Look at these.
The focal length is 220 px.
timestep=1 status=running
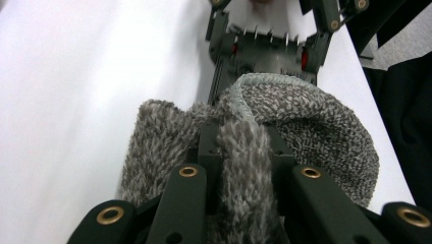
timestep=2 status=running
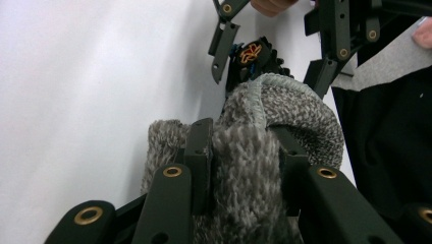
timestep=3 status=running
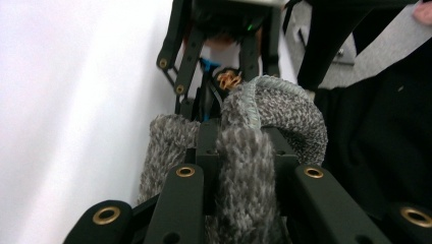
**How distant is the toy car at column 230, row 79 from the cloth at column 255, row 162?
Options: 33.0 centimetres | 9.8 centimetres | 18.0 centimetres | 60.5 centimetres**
9.8 centimetres

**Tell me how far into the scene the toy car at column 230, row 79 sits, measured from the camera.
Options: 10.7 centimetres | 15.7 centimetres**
15.7 centimetres

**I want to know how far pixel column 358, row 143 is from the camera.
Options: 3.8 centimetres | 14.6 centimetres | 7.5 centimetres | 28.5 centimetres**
28.5 centimetres

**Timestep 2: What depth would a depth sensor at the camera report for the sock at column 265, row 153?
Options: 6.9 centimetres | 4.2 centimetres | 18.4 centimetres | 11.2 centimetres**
6.9 centimetres

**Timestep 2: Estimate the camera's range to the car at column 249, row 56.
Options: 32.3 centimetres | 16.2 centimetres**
16.2 centimetres

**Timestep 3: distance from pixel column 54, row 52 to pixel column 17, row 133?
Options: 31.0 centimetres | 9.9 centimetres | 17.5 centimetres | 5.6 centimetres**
9.9 centimetres

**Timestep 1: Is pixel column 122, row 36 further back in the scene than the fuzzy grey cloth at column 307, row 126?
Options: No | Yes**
Yes

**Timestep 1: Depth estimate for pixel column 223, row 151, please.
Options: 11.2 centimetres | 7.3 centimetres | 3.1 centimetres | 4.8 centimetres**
7.3 centimetres

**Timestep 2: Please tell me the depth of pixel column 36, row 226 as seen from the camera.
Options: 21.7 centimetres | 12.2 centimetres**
12.2 centimetres

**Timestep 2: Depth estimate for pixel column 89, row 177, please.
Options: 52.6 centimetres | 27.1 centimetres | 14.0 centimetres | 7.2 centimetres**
14.0 centimetres

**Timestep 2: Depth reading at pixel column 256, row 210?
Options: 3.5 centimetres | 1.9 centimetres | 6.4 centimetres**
6.4 centimetres

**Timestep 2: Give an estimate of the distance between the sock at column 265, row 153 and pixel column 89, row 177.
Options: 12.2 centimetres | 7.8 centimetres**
12.2 centimetres

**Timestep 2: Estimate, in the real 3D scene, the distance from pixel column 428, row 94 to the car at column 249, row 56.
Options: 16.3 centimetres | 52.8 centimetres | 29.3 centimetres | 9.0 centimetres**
29.3 centimetres

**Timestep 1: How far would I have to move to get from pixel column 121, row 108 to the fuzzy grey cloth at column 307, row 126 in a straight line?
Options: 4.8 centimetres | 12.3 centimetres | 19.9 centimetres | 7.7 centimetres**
12.3 centimetres

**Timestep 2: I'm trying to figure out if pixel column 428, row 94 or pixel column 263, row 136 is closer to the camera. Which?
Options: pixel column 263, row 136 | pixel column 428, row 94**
pixel column 263, row 136

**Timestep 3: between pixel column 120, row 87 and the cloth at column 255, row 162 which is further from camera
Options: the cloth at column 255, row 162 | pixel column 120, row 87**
pixel column 120, row 87

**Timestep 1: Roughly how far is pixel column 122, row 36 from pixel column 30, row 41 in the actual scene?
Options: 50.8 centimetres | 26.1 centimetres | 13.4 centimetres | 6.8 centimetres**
6.8 centimetres

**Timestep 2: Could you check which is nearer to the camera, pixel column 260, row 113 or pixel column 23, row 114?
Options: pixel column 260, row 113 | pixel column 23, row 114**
pixel column 260, row 113

